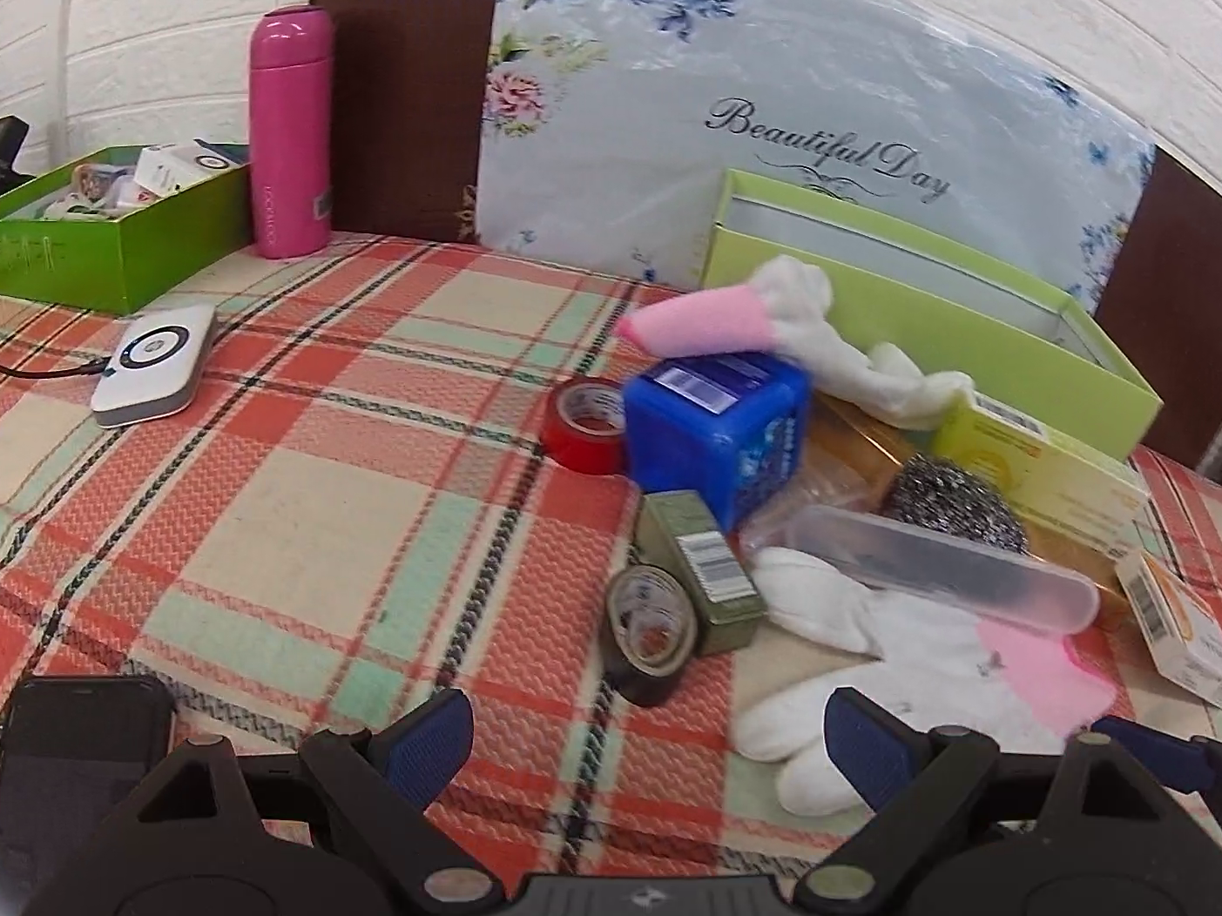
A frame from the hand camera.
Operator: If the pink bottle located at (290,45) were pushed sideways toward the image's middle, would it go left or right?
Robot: Right.
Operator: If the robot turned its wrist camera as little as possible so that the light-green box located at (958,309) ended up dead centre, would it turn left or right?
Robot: Right.
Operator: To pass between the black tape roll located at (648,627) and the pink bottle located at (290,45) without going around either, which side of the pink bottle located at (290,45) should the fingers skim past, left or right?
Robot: Right.
